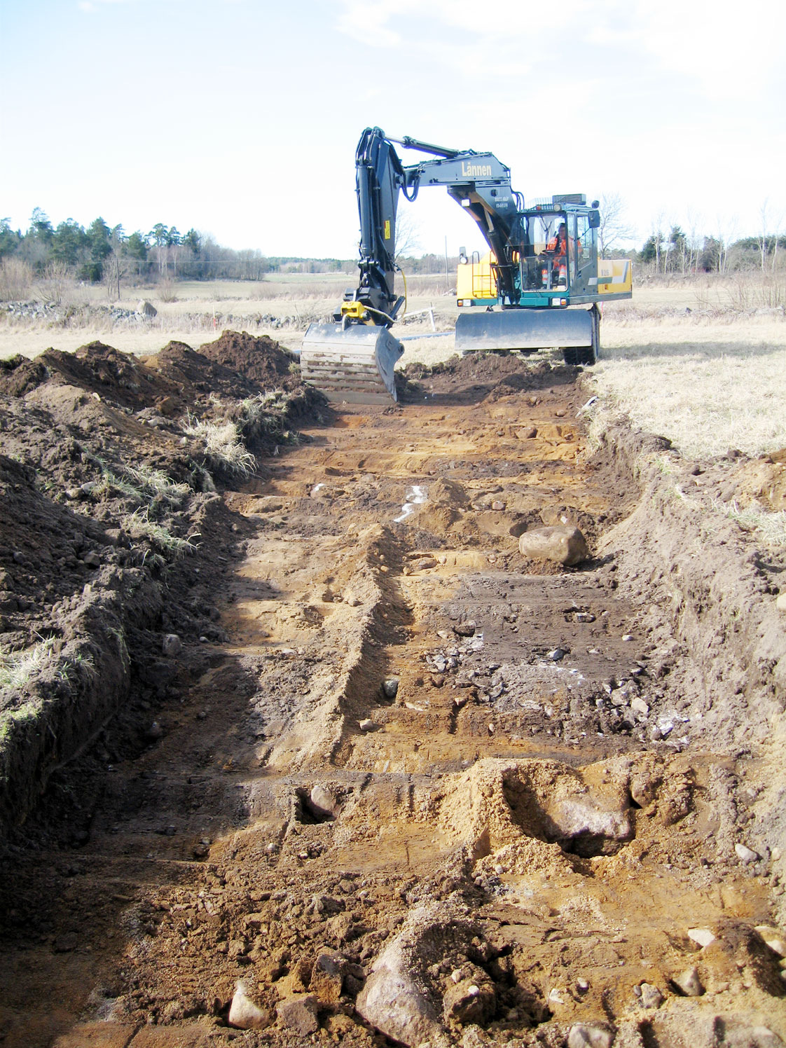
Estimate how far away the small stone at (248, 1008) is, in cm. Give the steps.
Opposite edges: (244, 980), (244, 1028)
Actual size ~ 15.4 cm
Apparent size = 1028 - 980 = 48 px
Focal length ~ 760 px
Depth = focal length * actual size / apparent size = 760 * 15.4 / 48 = 243.8 cm
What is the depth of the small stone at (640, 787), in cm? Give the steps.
Opposite edges: (643, 771), (643, 808)
Actual size ~ 17.7 cm
Apparent size = 808 - 771 = 37 px
Depth = focal length * actual size / apparent size = 760 * 17.7 / 37 = 363.6 cm
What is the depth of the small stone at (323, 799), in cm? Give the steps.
Opposite edges: (322, 786), (322, 816)
Actual size ~ 14.3 cm
Apparent size = 816 - 786 = 30 px
Depth = focal length * actual size / apparent size = 760 * 14.3 / 30 = 362.3 cm
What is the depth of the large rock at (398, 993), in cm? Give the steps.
Opposite edges: (388, 945), (431, 1040)
Actual size ~ 33.0 cm
Apparent size = sqrt((431 - 388)**2 + (1040 - 945)**2) = 104 px
Depth = focal length * actual size / apparent size = 760 * 33.0 / 104 = 241.2 cm
